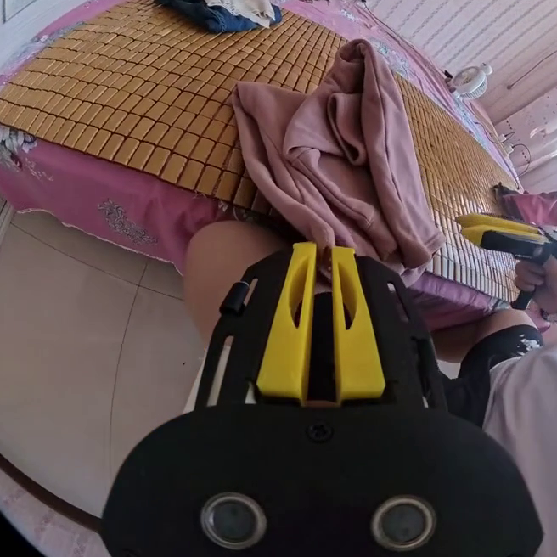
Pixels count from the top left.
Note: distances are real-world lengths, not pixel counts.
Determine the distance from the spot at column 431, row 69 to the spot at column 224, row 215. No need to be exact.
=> 144 centimeters
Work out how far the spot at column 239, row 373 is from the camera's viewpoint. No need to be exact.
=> 7 centimeters
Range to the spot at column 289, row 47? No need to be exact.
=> 37 centimeters
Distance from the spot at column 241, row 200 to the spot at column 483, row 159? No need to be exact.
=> 98 centimeters
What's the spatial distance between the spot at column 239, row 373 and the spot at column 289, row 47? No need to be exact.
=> 60 centimeters
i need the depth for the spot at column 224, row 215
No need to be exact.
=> 27 centimeters
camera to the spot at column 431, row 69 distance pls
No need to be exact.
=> 77 centimeters
